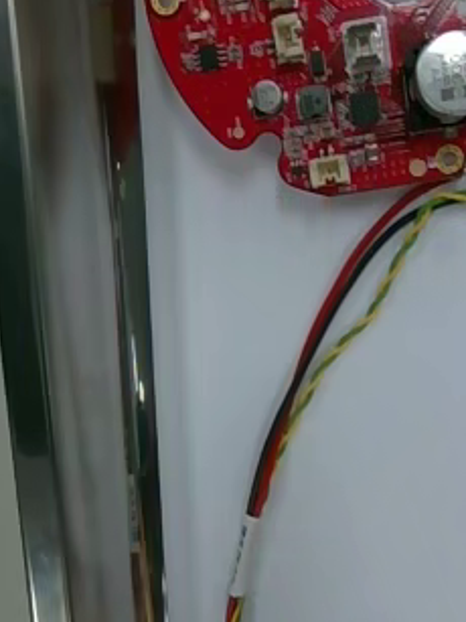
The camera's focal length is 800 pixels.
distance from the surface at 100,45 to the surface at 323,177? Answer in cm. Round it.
Roughly 6 centimetres.
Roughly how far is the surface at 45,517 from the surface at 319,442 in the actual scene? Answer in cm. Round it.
Roughly 7 centimetres.
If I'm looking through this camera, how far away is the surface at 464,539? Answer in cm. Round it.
Roughly 19 centimetres.
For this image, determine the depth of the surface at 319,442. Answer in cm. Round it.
Roughly 20 centimetres.
